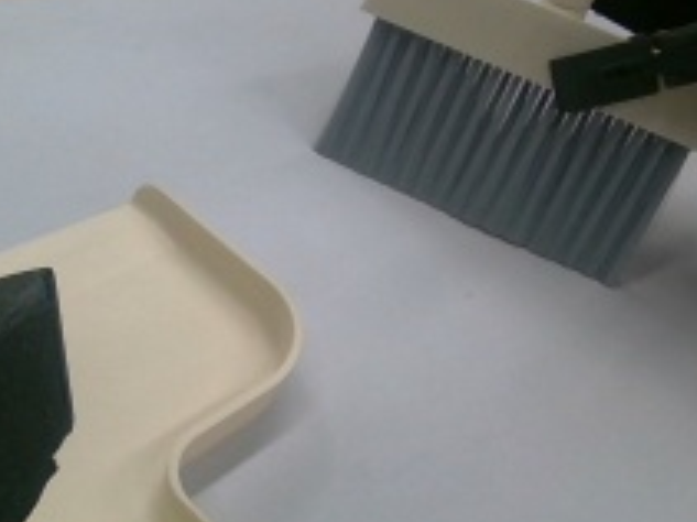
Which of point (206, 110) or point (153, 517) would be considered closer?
point (153, 517)

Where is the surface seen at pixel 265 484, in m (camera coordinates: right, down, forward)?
(-0.024, 0.064, 0.202)

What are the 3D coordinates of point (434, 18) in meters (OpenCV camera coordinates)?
(0.037, -0.105, 0.312)

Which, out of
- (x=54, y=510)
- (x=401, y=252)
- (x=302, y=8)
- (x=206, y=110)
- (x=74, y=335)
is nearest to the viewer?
(x=54, y=510)

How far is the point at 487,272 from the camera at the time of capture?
0.31 metres

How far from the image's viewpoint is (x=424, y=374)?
0.25 metres

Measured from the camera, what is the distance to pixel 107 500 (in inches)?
7.22

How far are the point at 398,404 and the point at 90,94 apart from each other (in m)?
0.20

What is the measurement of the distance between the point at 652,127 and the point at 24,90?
270 mm

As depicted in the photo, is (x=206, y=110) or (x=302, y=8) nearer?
(x=206, y=110)

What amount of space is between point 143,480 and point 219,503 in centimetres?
2.1

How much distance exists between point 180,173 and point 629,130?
19.1 centimetres

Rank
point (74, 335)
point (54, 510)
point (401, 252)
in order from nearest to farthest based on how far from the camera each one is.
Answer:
point (54, 510)
point (74, 335)
point (401, 252)

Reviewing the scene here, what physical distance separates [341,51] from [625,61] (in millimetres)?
199

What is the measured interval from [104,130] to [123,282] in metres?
0.10

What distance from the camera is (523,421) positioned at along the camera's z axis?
0.814 feet

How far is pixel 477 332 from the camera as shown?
27.7cm

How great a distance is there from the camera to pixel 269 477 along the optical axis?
8.03 inches

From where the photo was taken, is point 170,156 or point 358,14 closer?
point 170,156

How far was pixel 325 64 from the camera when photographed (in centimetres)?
41.9

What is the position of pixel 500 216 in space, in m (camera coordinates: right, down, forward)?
(0.069, -0.020, 0.327)

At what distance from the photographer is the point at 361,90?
1.089 ft

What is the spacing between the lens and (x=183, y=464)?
18.6 centimetres
